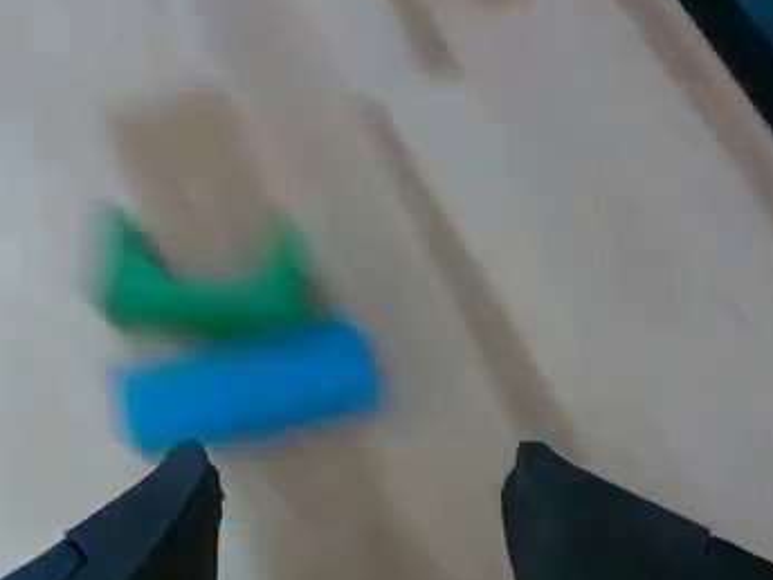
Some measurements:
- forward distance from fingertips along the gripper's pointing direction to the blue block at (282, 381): 10 cm
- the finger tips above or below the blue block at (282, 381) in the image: Below
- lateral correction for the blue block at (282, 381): Left
